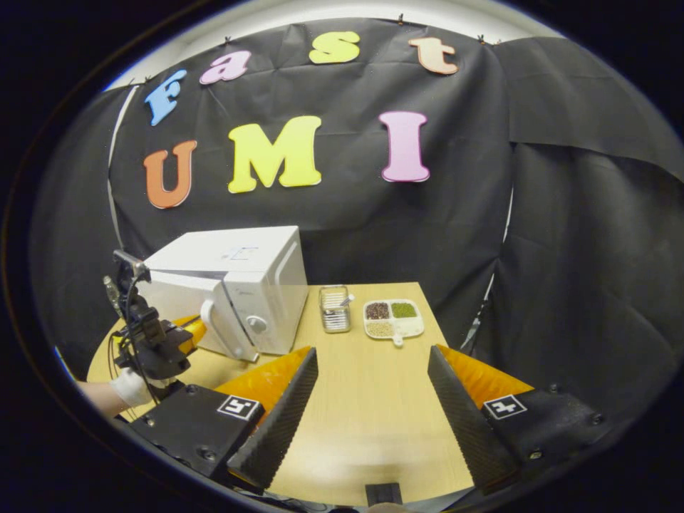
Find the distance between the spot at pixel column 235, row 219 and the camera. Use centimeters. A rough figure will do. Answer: The spot at pixel column 235, row 219 has a depth from the camera of 81 cm.
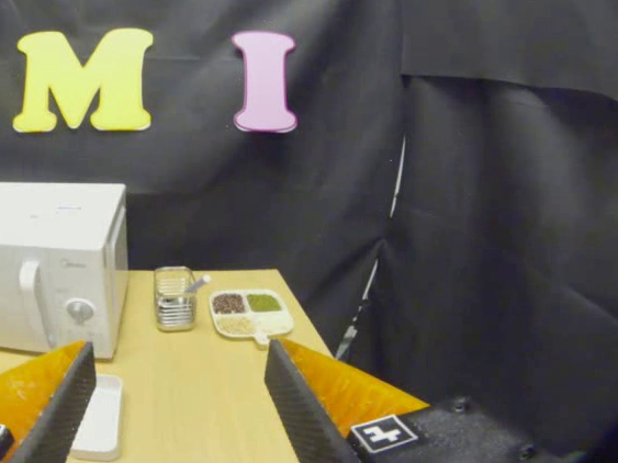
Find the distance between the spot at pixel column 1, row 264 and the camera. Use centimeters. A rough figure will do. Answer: The spot at pixel column 1, row 264 has a depth from the camera of 32 cm.
